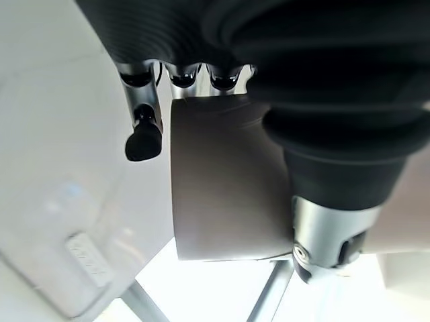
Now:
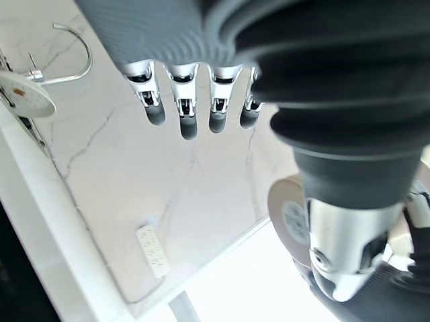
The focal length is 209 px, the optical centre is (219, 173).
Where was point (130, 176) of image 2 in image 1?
[48, 180]
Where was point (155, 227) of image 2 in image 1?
[90, 233]
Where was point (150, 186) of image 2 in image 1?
[78, 188]
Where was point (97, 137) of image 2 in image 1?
out of view
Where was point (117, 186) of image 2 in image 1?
[32, 195]
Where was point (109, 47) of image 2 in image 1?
on the gripper
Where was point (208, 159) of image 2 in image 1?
hidden
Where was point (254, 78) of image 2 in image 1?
on the gripper
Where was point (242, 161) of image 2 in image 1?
hidden
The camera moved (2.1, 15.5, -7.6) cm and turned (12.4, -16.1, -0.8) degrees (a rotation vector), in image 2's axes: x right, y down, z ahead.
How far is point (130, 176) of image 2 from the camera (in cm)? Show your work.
Same point in image 1: (48, 180)
Lens distortion: small
Without the rotation = (48, 180) rotated by (-12.4, 16.1, 0.8) degrees = (126, 220)
Parallax in y = 220 - 176 = 44 px
Pixels from centre = 220 - 173 = 47 px
Depth = (focal length * move down - pixels from centre * move ahead) / parallax = (209 * 15.5 - 47 * (-7.6)) / 44 = (3239.5 - (-357.2)) / 44 = 3596.7 / 44 = 81.7 cm
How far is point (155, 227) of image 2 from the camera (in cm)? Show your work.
Same point in image 1: (90, 233)
Lens distortion: small
Without the rotation = (90, 233) rotated by (-12.4, 16.1, 0.8) degrees = (153, 274)
Parallax in y = 274 - 227 = 47 px
Pixels from centre = 274 - 173 = 101 px
Depth = (focal length * move down - pixels from centre * move ahead) / parallax = (209 * 15.5 - 101 * (-7.6)) / 47 = (3239.5 - (-767.6)) / 47 = 4007.1 / 47 = 85.3 cm
